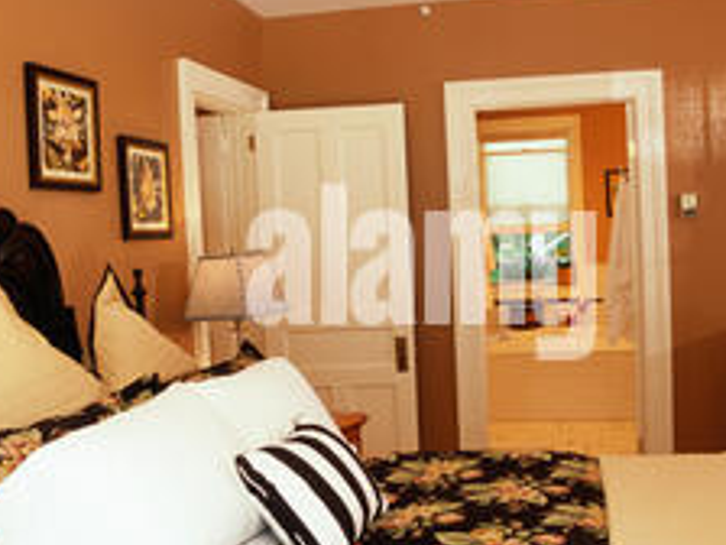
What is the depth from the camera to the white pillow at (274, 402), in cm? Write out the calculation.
Edge pixels: (193, 384), (338, 429)
Actual size parallel to the image plane ≈ 37.1 cm
Size in the image = √((338 − 193)² + (429 − 384)²) = 152 px
Focal length ≈ 900 px
Distance from the camera = focal length × actual size ÷ size in the image = 900 × 37.1 ÷ 152 = 219.7 cm
